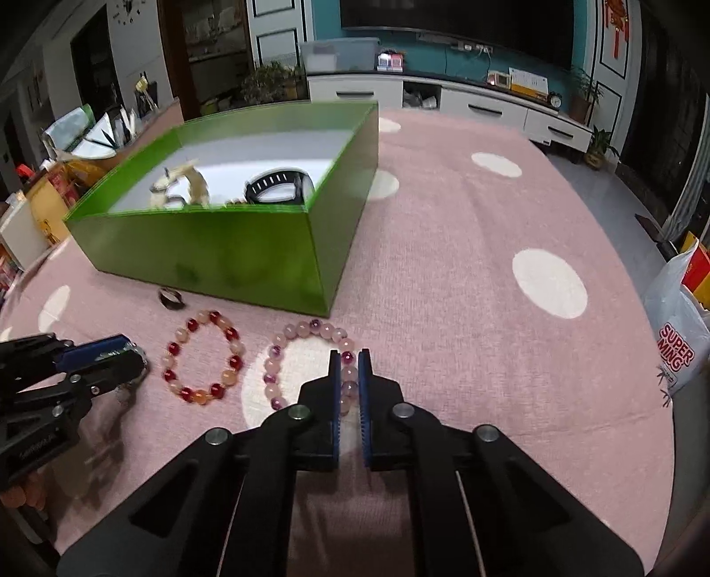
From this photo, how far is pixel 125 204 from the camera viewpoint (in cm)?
22.5

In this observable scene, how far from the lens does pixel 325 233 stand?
12.6 cm

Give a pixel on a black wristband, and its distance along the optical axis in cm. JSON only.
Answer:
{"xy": [278, 184], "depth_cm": 24.4}

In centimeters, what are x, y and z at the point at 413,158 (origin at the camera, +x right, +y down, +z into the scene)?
(7.3, -15.3, 28.9)

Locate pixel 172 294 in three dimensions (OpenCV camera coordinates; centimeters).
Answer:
(-12.0, 0.4, 15.6)

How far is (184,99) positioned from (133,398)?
2.879m

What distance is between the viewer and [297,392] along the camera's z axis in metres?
0.129

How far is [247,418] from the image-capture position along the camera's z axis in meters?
0.120

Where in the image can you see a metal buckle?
[187,187]

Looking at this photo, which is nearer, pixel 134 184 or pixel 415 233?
pixel 415 233

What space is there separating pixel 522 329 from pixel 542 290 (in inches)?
1.71

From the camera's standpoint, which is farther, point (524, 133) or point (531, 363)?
point (524, 133)

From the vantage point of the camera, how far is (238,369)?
137 millimetres

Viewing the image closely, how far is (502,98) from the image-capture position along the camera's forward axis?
3.959 feet

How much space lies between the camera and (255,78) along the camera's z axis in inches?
54.52

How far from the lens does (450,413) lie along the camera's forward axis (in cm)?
11.7

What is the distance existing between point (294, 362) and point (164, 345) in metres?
0.093

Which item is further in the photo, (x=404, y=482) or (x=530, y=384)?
(x=530, y=384)

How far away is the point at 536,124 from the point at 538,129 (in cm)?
4.1
